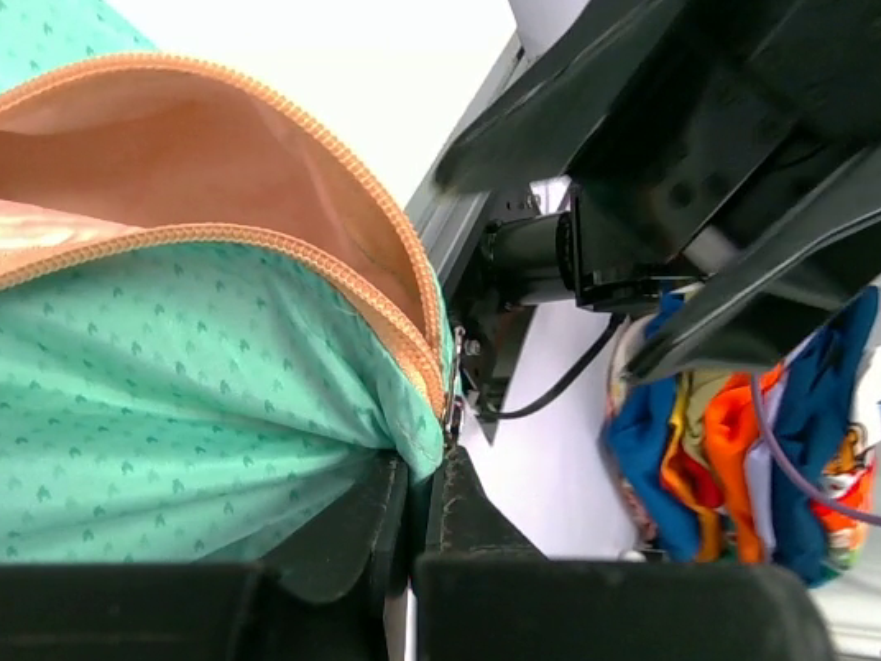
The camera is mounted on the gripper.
Query: As a shutter curtain closes across the frame starting from the right, which is hidden last, the orange zipper tape at 416,349 or the small orange pocket zip at 168,148?
Result: the small orange pocket zip
Query: Rotate this picture by 180°. Which side is the orange zipper tape at 416,349 on relative to the small orange pocket zip at 168,148, right or left?
Result: left
Query: Ranked by vertical place in the image, with rank 1 nearest the top edge, which of the orange zipper tape at 416,349 or the small orange pocket zip at 168,148 has the lower-numbered rank?
Result: the small orange pocket zip
